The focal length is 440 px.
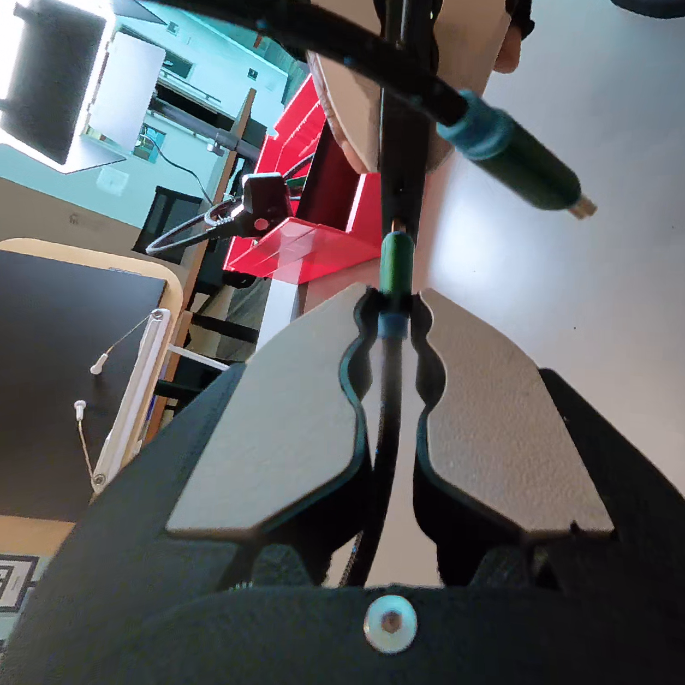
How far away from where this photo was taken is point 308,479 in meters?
0.07

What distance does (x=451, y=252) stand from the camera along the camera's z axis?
0.33 m

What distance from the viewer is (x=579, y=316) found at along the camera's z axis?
213mm

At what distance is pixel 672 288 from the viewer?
174 millimetres

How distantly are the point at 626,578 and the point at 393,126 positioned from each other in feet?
0.39

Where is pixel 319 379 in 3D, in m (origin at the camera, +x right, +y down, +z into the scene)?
(-0.004, 0.007, 0.093)

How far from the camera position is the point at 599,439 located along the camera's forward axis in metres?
0.07

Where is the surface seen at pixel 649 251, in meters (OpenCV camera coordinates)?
(0.145, -0.043, 0.187)

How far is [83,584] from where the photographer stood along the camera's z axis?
0.06 meters

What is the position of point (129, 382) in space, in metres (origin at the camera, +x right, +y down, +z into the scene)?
(-0.232, 0.041, 0.535)

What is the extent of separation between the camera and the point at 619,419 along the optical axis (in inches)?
7.12

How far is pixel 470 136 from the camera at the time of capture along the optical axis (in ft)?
0.29

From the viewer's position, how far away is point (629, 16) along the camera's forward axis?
0.23 meters
